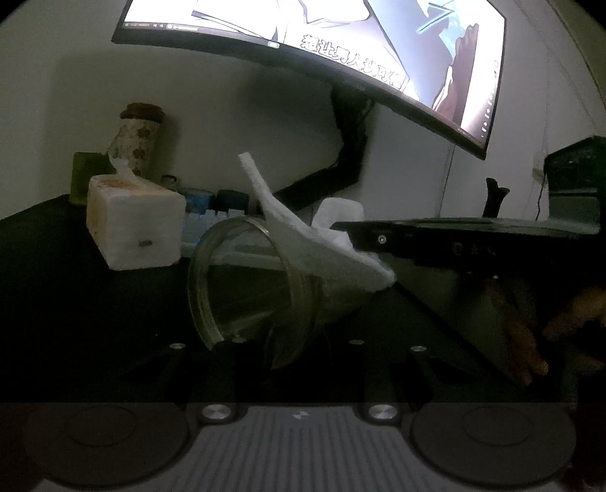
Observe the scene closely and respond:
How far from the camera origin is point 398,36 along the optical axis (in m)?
0.277

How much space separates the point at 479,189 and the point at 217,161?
768 millimetres

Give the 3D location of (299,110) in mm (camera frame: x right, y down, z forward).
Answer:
(3, -319, 529)

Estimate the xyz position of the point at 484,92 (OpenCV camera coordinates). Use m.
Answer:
(0.332, -0.302, 0.348)

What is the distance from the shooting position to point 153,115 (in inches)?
15.93

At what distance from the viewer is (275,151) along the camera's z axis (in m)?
0.550

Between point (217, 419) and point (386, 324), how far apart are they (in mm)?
253

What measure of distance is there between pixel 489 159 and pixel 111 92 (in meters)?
1.047

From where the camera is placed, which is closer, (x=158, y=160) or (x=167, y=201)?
(x=167, y=201)

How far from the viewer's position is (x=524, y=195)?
2.671ft

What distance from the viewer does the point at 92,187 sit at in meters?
0.260

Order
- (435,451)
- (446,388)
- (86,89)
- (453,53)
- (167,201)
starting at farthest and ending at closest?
1. (86,89)
2. (453,53)
3. (167,201)
4. (446,388)
5. (435,451)

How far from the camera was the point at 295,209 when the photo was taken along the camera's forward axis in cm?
57.3

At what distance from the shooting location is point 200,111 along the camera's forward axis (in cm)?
47.9

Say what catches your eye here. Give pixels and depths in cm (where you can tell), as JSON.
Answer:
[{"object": "curved monitor", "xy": [341, 45], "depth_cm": 27.0}, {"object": "green cup", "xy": [89, 176]}, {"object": "patterned tumbler", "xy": [136, 140], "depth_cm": 40.1}, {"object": "clear glass container", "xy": [250, 288]}, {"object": "white tissue box", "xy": [133, 223], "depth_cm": 23.1}]

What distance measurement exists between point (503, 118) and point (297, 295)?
1.011 meters

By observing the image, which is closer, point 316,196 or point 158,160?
point 158,160

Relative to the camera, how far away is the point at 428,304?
0.360 metres
